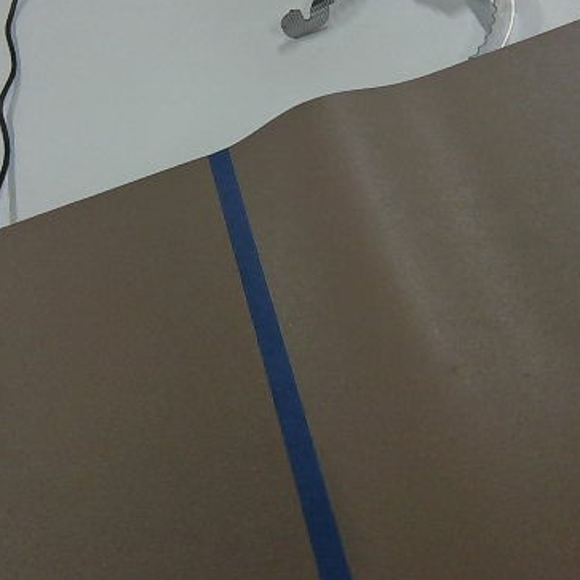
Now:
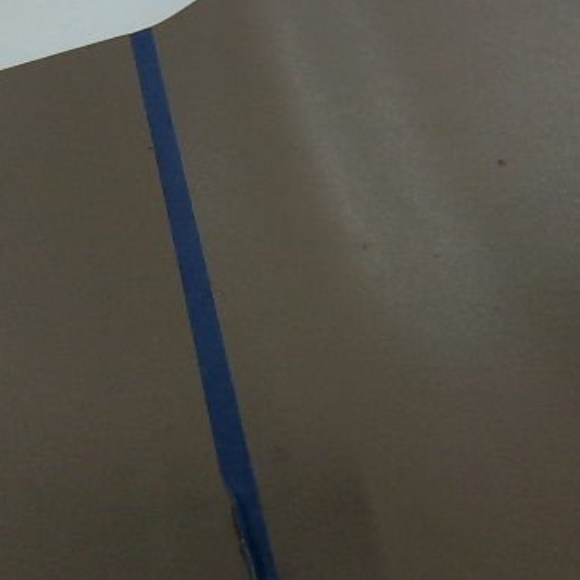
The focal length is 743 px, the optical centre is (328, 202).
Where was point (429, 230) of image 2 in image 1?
[516, 348]
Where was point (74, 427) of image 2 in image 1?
[182, 562]
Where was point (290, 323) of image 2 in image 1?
[385, 450]
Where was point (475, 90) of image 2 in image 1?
[550, 199]
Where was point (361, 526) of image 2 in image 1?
out of view
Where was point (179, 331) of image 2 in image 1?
[277, 460]
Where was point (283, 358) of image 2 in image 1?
[382, 487]
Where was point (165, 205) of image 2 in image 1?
[254, 329]
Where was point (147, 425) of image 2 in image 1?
[253, 559]
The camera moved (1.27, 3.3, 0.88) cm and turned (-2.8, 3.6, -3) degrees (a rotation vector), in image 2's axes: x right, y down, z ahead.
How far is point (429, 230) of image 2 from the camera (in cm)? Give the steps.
In image 1: (516, 348)
Lens distortion: small
With the camera's turn undone = (516, 348) rotated by (2.8, -3.6, 3) degrees = (459, 317)
Shift in y = 317 - 230 = 87 px
Pixels from centre = 317 - 202 = 115 px
Depth = (focal length * move down - pixels from centre * move ahead) / shift = (743 * 3.3 - 115 * 0.88) / 87 = (2451.9 - 101.2) / 87 = 2350.7 / 87 = 27.0 cm
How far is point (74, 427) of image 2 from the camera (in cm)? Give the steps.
In image 1: (182, 562)
Lens distortion: small
With the camera's turn undone = (182, 562) rotated by (2.8, -3.6, 3) degrees = (119, 514)
Shift in y = 514 - 427 = 87 px
Pixels from centre = 514 - 202 = 312 px
Depth = (focal length * move down - pixels from centre * move ahead) / shift = (743 * 3.3 - 312 * 0.88) / 87 = (2451.9 - 274.56) / 87 = 2177.34 / 87 = 25.0 cm
